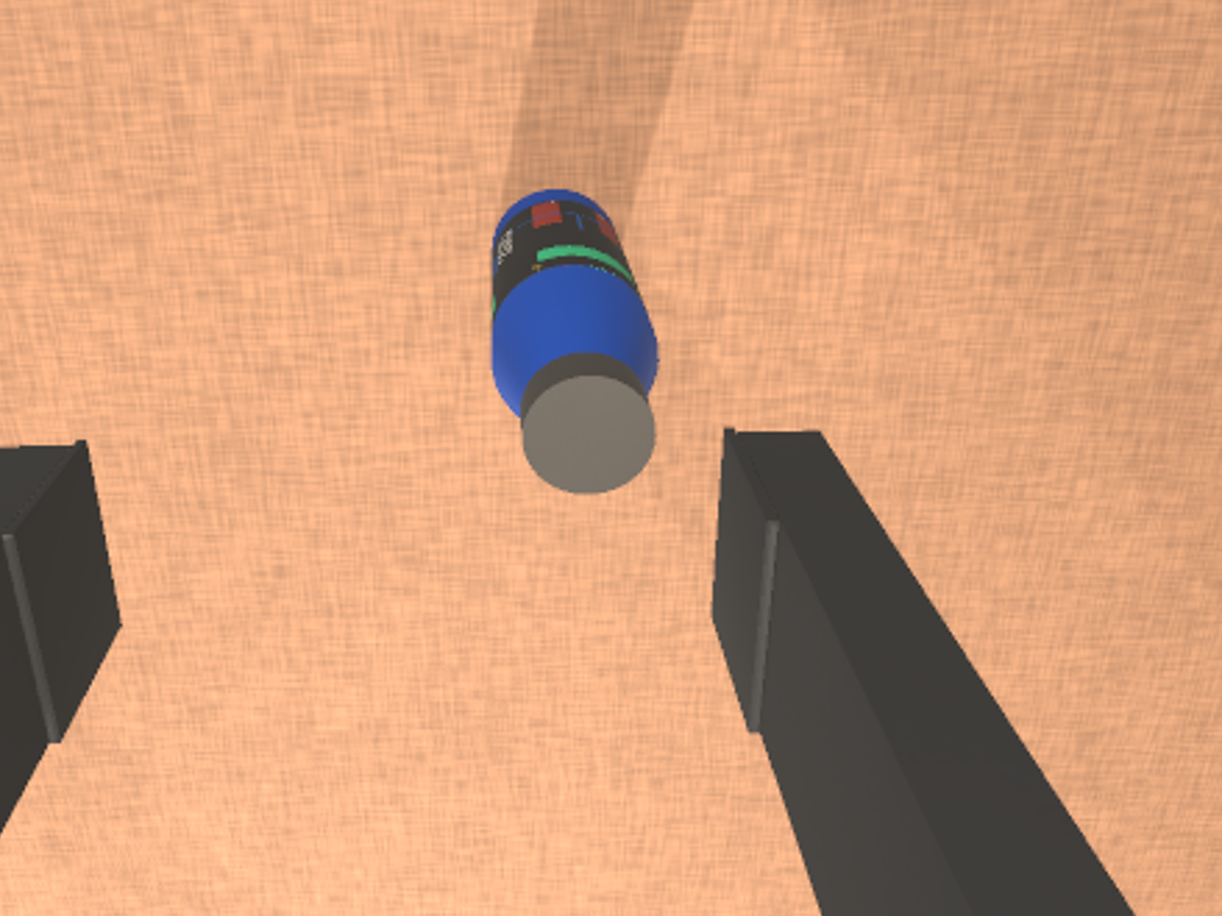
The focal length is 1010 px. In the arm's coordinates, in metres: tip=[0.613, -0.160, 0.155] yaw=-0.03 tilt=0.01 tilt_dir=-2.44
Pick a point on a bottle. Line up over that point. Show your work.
Bottle: at (572, 343)
Spot straight below the gripper: (466, 117)
Offset right in the image ≈ 0.027 m
Offset up in the image ≈ -0.033 m
Image right, in the arm's axes = (cos(yaw), sin(yaw)) = (cos(-0.03), sin(-0.03)) = (1.000, -0.030)
Image up, in the arm's axes = (-sin(yaw), cos(yaw)) = (0.030, 1.000)
Move = offset right × image right + offset up × image up = 0.027 × (1.000, -0.030) + (-0.033) × (0.030, 1.000) = (0.026, -0.034) m
Target = tip + move = (0.613, -0.160) + (0.026, -0.034) = (0.639, -0.194) m
Length of the move = √(0.026² + (-0.034)²) = 0.043 m
Already lined up (within 0.02 m)? 0.043 ≥ 0.02, so no
